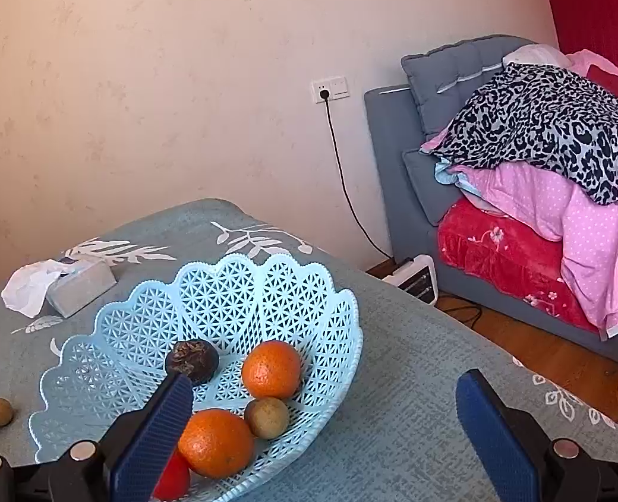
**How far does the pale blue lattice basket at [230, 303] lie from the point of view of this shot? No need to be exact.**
29 centimetres

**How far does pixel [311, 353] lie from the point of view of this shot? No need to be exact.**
23 centimetres

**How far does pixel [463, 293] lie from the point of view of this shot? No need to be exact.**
141 centimetres

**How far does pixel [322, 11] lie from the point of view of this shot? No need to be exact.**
130 centimetres

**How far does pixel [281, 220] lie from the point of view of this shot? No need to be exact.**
144 centimetres

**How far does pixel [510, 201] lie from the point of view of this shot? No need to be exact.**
114 centimetres

